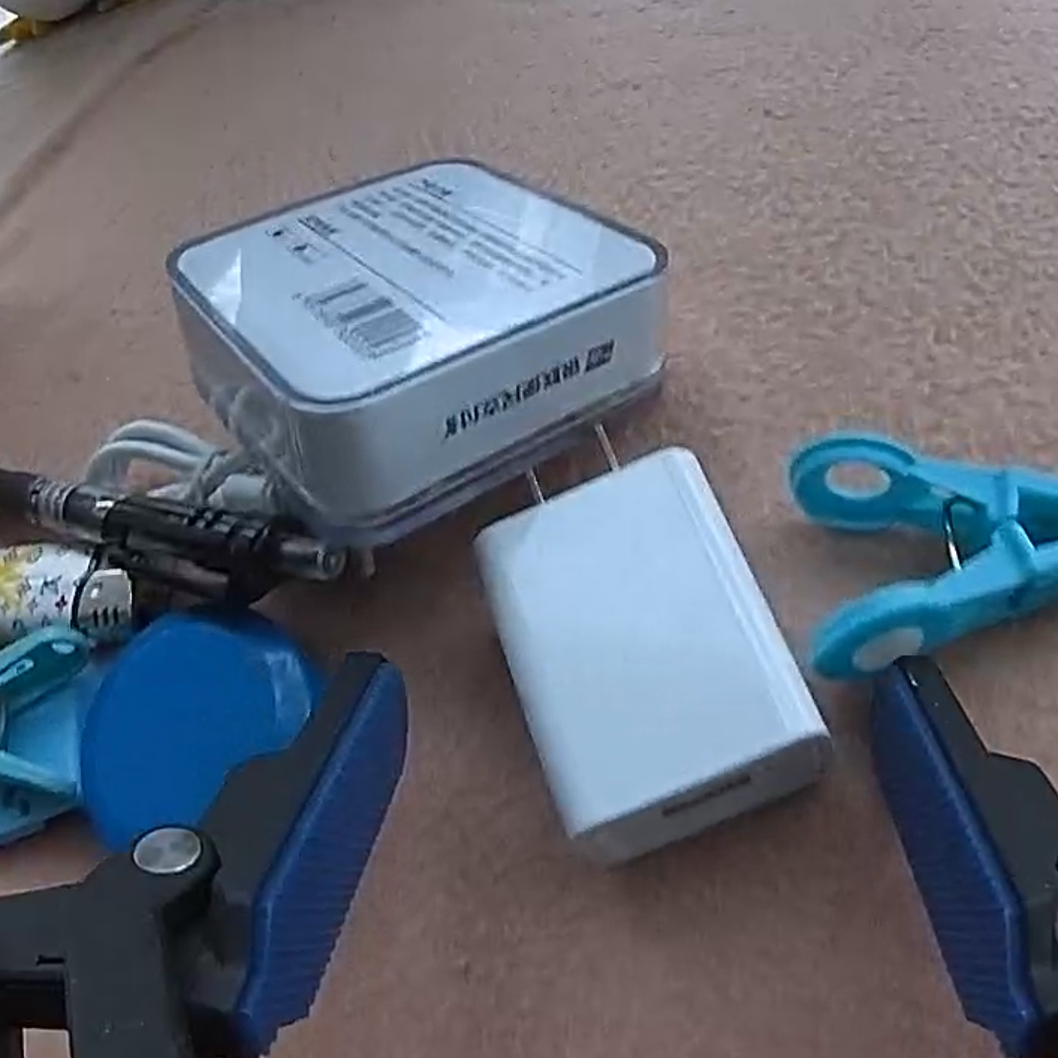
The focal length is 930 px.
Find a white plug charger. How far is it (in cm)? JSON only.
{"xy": [647, 666], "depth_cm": 11.3}
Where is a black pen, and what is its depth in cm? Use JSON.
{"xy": [153, 524], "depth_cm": 14.9}
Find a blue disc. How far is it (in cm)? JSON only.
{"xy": [198, 726], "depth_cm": 13.1}
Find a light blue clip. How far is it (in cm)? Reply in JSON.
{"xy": [961, 561], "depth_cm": 12.9}
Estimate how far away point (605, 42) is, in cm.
24.3
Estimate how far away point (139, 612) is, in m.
0.16
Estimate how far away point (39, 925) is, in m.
0.06
